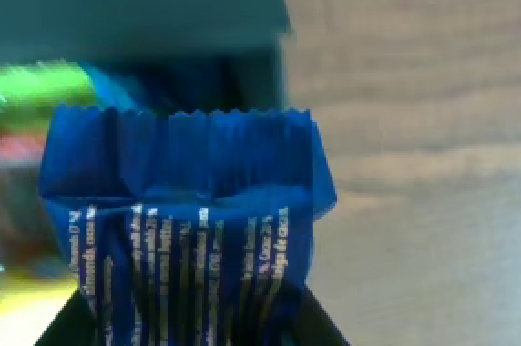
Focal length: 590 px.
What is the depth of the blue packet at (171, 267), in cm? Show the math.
Physical span ≈ 2.9 cm
Opposite edges: (72, 266), (309, 270)
Span in pixels = sqrt((309 - 72)^2 + (270 - 266)^2) = 237 px
Depth = focal length * physical span / span in pixels = 590 * 2.9 / 237 = 7.2 cm
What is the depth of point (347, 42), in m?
0.270
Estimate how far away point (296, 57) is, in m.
0.266
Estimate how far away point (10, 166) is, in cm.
21.9
